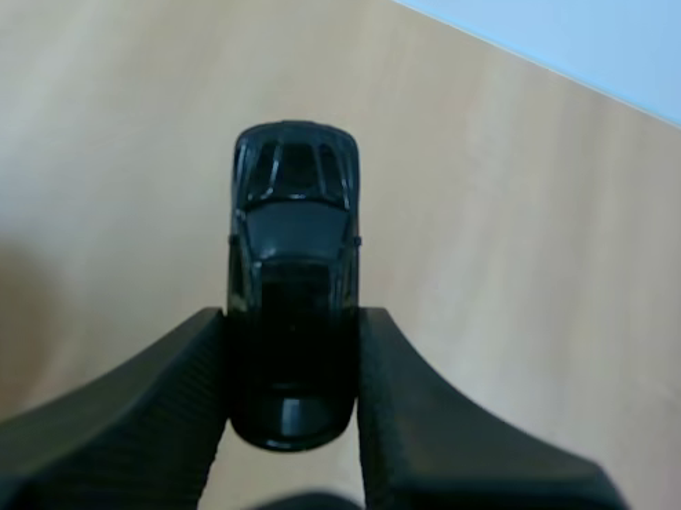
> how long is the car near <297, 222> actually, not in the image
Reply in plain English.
I'd put the car near <297, 222> at 6.6 centimeters.
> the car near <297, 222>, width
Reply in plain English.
Close to 2.6 centimeters.
